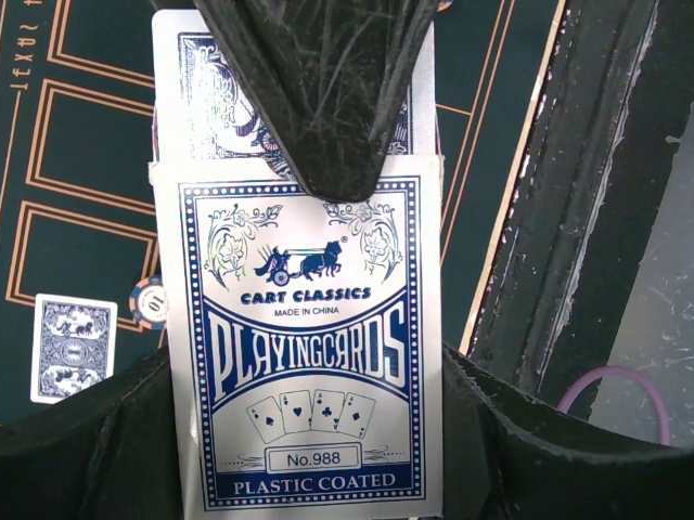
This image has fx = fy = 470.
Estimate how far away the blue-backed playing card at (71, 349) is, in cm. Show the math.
Real span ~ 6.5 cm
Edge pixels: (32, 348), (114, 352)
Apparent span = sqrt((114 - 32)**2 + (352 - 348)**2) = 82 px
Depth = focal length * real span / apparent span = 470 * 6.5 / 82 = 37.3 cm
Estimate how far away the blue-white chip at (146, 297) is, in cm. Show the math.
Real span ~ 3.8 cm
Edge pixels: (142, 279), (155, 330)
Apparent span = sqrt((155 - 142)**2 + (330 - 279)**2) = 53 px
Depth = focal length * real span / apparent span = 470 * 3.8 / 53 = 33.7 cm
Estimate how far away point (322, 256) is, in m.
0.106
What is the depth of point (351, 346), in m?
0.108
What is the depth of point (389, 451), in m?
0.102
